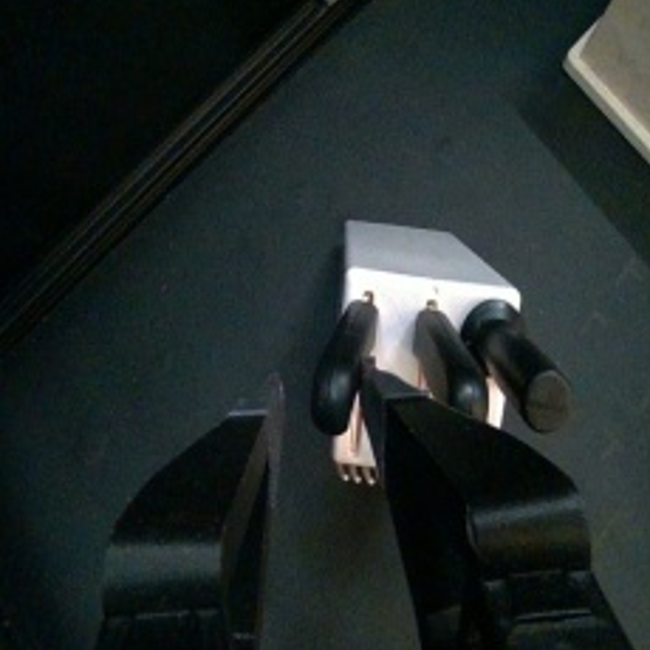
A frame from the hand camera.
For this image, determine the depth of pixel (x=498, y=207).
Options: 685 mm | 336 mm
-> 336 mm
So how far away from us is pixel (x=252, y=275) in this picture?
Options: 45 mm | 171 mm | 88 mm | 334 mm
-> 334 mm
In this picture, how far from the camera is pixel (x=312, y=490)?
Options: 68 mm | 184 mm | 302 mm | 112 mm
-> 302 mm
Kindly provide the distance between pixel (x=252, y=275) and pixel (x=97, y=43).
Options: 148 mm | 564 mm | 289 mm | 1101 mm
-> 148 mm
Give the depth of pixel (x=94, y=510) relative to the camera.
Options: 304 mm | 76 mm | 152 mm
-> 304 mm
